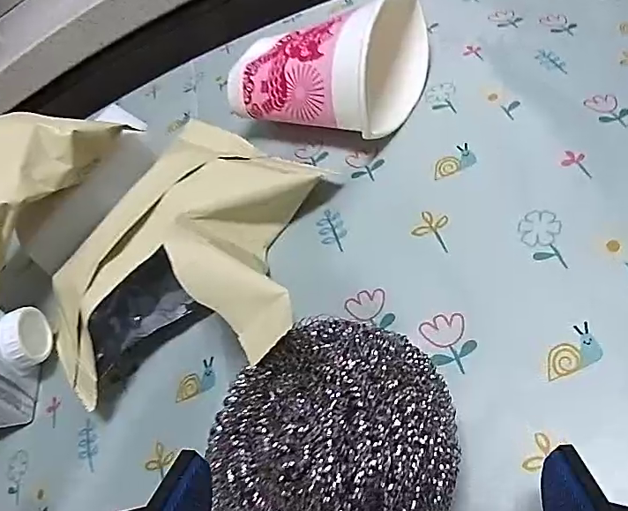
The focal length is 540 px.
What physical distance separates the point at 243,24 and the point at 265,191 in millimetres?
277

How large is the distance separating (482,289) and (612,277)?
0.045m

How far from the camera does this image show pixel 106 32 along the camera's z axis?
1.378ft

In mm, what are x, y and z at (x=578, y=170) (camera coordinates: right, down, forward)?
(100, -35, 192)

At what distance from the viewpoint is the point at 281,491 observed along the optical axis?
0.121m

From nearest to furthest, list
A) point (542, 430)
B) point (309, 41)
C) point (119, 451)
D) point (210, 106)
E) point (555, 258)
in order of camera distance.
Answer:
point (542, 430) < point (555, 258) < point (119, 451) < point (309, 41) < point (210, 106)

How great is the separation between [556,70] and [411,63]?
7.2 centimetres

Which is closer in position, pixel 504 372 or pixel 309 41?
pixel 504 372

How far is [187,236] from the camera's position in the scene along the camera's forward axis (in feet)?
0.585

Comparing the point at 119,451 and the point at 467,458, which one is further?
the point at 119,451

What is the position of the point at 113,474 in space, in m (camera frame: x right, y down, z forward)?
(-0.083, 0.084, 0.196)

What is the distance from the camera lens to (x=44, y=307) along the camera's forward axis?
11.27 inches

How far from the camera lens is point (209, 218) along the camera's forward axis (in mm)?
217

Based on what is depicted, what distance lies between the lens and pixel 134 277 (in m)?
0.221

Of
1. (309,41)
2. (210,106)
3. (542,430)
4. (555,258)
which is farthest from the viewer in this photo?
(210,106)

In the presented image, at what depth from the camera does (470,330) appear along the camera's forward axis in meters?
0.171

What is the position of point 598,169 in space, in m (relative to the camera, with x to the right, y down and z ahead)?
(0.108, -0.036, 0.189)

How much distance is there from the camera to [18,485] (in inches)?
8.53

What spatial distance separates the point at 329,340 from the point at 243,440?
0.111 feet

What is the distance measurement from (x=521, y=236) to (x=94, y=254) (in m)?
0.173

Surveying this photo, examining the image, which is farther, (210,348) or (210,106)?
(210,106)

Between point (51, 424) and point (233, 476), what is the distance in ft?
0.481

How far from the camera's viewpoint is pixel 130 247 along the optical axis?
0.218 m
